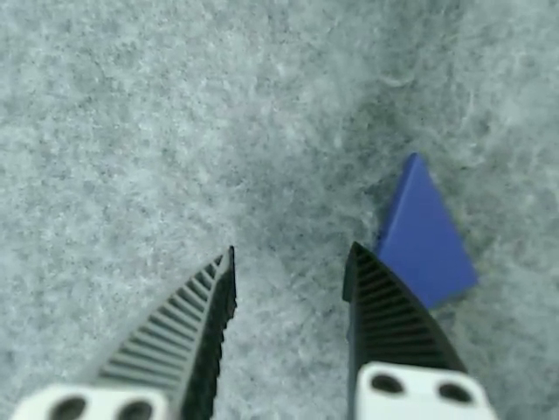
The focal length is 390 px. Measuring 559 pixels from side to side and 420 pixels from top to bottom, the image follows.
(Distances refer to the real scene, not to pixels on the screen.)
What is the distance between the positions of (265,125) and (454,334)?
0.101m

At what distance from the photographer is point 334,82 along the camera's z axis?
13.7 cm

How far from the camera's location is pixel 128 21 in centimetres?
13.8

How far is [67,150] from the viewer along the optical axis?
142 millimetres

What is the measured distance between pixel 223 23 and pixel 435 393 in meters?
0.127

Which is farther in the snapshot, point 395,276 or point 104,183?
point 104,183

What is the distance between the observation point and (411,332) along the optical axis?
92 mm

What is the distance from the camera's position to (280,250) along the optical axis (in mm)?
142

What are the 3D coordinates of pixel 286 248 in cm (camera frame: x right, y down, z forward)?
(0.3, 1.3, 14.2)

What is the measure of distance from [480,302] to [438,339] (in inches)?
2.55

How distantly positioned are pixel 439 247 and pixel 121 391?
0.338ft

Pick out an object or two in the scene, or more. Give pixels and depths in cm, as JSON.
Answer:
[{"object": "dark blue triangle", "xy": [424, 237], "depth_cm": 13.0}]

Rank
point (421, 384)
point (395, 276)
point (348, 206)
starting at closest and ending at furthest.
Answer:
1. point (421, 384)
2. point (395, 276)
3. point (348, 206)

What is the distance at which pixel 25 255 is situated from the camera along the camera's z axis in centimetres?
14.6

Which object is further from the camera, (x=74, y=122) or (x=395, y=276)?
(x=74, y=122)

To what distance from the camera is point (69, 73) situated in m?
0.140

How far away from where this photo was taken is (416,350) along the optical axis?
0.086 meters

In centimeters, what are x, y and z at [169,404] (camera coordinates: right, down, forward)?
(-1.9, 3.4, 6.9)
